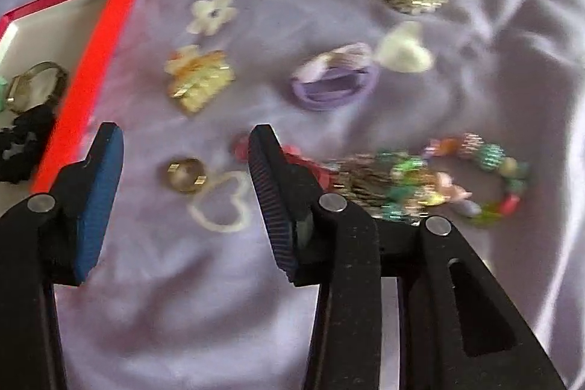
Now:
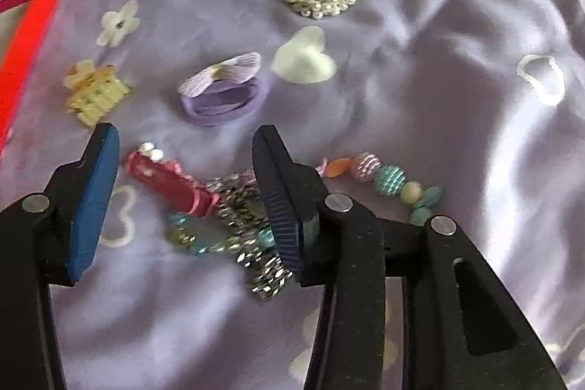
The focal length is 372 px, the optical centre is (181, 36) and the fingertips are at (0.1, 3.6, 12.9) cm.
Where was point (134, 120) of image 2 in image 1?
[240, 106]
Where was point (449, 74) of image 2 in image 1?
[529, 67]
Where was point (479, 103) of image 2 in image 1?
[555, 92]
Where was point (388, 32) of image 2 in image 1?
[474, 29]
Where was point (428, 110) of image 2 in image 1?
[513, 97]
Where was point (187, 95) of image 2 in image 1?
[301, 81]
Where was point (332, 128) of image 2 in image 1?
[435, 112]
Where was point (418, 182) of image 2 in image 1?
[513, 158]
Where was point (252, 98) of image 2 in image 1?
[361, 85]
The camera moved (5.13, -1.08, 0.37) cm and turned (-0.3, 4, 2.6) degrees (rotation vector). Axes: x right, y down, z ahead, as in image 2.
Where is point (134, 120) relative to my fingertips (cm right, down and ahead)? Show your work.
In image 1: (240, 106)
Lens distortion: small
Without the rotation = (240, 106) rotated by (0.3, -4, -2.6) degrees = (217, 101)
Disparity in x = 217 - 134 = 83 px
Pixels from centre = 217 - 181 = 36 px
Depth = (focal length * move right - pixels from centre * move ahead) / disparity = (372 * 5.13 - 36 * 0.37) / 83 = (1908.36 - 13.32) / 83 = 1895.04 / 83 = 22.8 cm
Right of the camera = (x - centre x) * depth / focal length = (134 - 181) * 22.8 / 372 = -2.9 cm
Down from the camera = (y - centre y) * depth / focal length = (120 - 36) * 22.8 / 372 = 5.1 cm
From the fingertips = (right, down, depth) - fingertips = (-2.9, 5.1, 22.8) - (0.1, 3.6, 12.9) = (-3.0, 1.5, 9.9) cm
Between the fingers? no
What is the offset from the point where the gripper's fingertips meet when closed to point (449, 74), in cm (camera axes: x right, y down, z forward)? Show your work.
In image 1: (529, 67)
Lens distortion: too large to triangulate
Depth by eye ~ 14.4 cm
Right of the camera ~ 12.9 cm
Down from the camera ~ 1.8 cm
From the fingertips = (right, down, depth) - fingertips = (12.9, 1.8, 14.4) - (0.1, 3.6, 12.9) = (12.8, -1.8, 1.5) cm
Between the fingers? no
